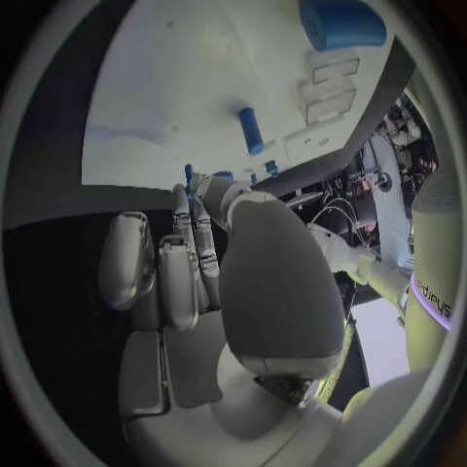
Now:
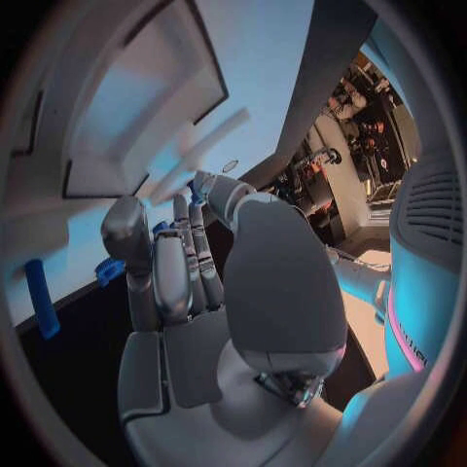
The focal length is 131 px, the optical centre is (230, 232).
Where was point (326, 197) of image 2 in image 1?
[371, 219]
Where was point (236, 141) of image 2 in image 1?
[332, 129]
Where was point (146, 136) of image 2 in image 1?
[326, 108]
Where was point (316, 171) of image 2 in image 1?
[365, 189]
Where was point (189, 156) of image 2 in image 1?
[317, 124]
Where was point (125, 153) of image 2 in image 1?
[321, 108]
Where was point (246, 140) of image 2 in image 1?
[335, 130]
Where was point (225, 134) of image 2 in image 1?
[332, 122]
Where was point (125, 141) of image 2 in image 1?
[323, 105]
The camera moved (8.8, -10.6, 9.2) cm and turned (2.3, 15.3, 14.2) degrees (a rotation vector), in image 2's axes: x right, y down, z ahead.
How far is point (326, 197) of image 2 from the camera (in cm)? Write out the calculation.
Same point in image 1: (371, 219)
Lens distortion: too large to triangulate
Depth by eye ≈ 115.4 cm
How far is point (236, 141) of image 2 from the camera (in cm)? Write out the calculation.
Same point in image 1: (332, 129)
Lens distortion: too large to triangulate
Depth by eye ≈ 12.0 cm
